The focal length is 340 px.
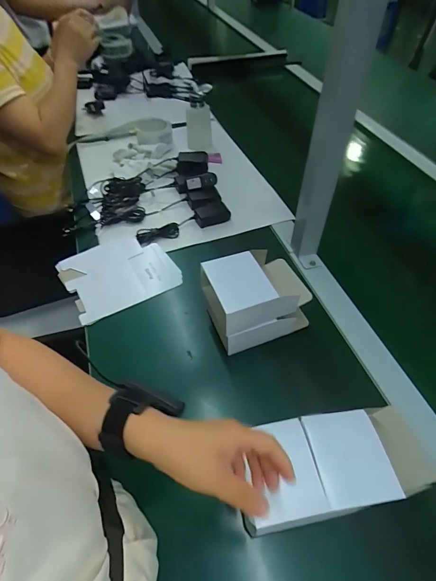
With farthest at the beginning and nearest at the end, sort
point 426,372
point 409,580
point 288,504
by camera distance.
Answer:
point 426,372 → point 409,580 → point 288,504

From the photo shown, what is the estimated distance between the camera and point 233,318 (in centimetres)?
46.8

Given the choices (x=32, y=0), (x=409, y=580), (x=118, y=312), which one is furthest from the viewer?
(x=32, y=0)

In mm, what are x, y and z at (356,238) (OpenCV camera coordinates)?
(316, -120, 788)

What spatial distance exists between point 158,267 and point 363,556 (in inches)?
21.25

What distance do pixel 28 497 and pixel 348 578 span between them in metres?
0.47

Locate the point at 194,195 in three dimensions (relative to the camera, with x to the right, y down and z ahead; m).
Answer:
(-0.052, -0.213, 0.767)

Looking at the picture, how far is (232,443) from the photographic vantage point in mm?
298

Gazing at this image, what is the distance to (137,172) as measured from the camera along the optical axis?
0.84 m

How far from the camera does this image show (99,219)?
2.419 ft

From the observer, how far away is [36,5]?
41.68 inches

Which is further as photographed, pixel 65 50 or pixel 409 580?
pixel 65 50

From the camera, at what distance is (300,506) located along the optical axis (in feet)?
1.20

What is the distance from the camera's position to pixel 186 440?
0.29 m

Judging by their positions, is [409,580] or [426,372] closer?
[409,580]

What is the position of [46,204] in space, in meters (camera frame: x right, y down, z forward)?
(-0.479, -0.240, 0.963)

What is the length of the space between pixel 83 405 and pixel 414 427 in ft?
1.43

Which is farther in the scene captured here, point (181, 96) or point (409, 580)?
point (181, 96)

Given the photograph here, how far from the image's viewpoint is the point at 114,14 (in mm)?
1384

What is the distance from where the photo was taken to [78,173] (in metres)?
0.83

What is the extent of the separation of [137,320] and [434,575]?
0.56 metres

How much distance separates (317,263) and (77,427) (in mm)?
503

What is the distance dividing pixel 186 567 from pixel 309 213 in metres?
0.63
